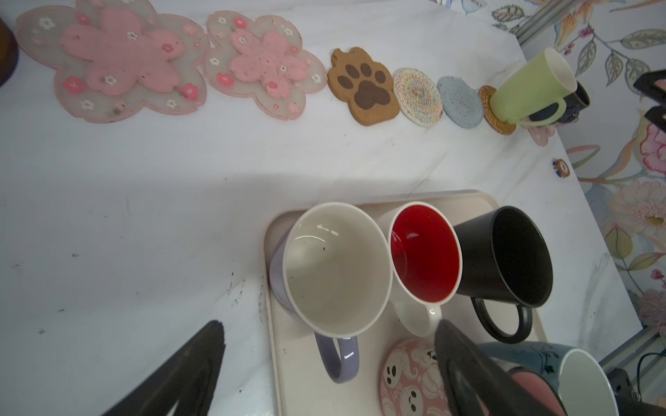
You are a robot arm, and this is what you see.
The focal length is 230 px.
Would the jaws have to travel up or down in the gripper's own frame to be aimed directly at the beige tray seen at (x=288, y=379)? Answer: down
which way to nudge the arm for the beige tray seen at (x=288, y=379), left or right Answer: left
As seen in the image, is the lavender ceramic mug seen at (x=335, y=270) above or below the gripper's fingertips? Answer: above
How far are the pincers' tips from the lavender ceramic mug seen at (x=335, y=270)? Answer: ~16.0 cm
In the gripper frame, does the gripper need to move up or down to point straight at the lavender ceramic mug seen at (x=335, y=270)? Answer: down
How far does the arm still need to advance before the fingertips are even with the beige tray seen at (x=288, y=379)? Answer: ~5.9 cm
